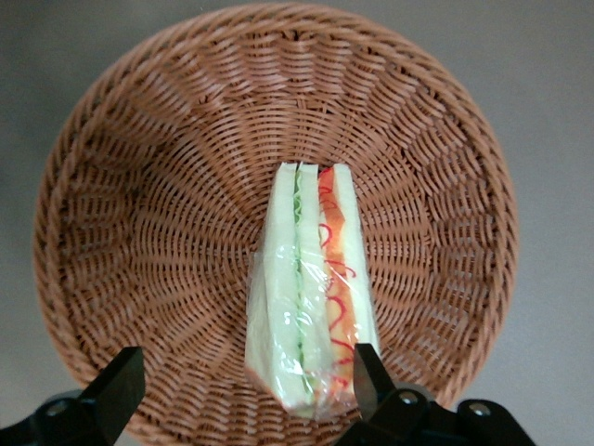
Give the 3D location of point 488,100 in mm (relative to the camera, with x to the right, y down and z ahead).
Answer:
(141, -95, 267)

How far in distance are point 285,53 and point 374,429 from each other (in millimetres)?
206

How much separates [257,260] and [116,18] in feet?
0.649

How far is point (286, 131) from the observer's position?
0.816ft

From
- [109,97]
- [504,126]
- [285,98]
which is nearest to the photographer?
[109,97]

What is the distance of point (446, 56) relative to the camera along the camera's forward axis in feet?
0.860

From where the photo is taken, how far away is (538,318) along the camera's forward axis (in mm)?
288

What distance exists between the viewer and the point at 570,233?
28.1 centimetres

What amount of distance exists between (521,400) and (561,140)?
8.27 inches

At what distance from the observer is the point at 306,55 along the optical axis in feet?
0.723

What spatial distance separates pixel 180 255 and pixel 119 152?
0.256 feet

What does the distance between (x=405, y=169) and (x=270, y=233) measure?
0.116 meters

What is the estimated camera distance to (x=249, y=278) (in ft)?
0.828

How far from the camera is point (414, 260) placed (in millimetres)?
262

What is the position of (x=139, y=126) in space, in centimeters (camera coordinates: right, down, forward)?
(-10.0, -6.3, 22.4)

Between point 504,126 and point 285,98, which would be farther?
point 504,126

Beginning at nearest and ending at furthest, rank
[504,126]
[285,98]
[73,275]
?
[73,275] → [285,98] → [504,126]

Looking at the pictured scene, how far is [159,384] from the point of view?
243 millimetres

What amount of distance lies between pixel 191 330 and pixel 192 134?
5.47 inches

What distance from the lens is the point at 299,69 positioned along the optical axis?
229 millimetres

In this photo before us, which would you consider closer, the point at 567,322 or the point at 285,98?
the point at 285,98

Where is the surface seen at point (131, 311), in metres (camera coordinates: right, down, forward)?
(-0.118, 0.059, 0.251)
